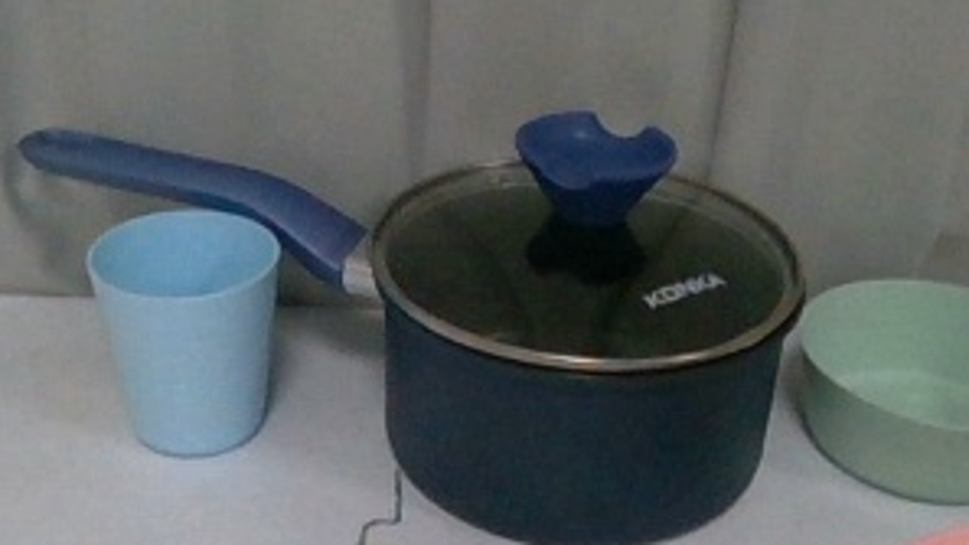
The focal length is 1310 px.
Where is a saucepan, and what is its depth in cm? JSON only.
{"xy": [647, 282], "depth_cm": 49.5}
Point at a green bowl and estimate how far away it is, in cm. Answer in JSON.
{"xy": [944, 389], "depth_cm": 60.2}
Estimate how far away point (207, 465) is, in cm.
55.2
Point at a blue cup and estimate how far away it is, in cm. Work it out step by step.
Position in the image: (203, 347)
Edges: (184, 210), (184, 455)
Size in pixels = 455 - 210 = 245 px
True size ≈ 10.4 cm
Depth = focal length · true size / size in pixels = 1310 · 10.4 / 245 = 55.6 cm
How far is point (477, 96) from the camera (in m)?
0.572
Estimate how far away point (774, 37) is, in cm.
54.8
